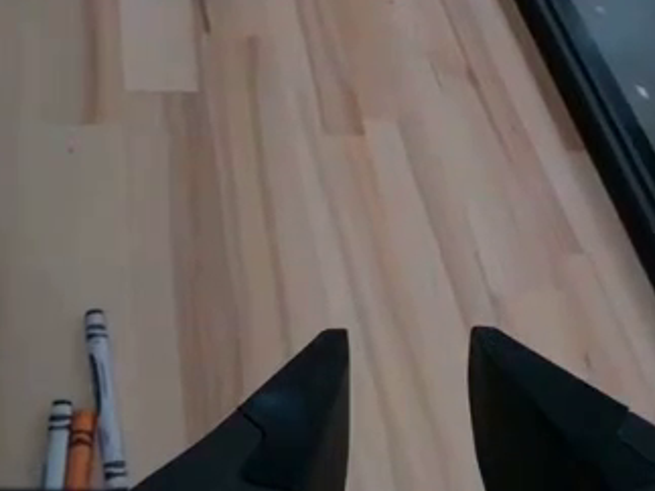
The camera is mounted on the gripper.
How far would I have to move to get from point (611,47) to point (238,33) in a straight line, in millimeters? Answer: Around 1824 mm.
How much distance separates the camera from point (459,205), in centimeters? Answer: Around 38.3 cm.
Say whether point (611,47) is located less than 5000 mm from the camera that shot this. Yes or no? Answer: Yes.
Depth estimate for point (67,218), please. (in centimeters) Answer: Around 32.1 cm.
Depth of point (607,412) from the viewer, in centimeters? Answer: Around 7.4 cm.
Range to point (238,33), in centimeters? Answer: Around 41.7 cm.
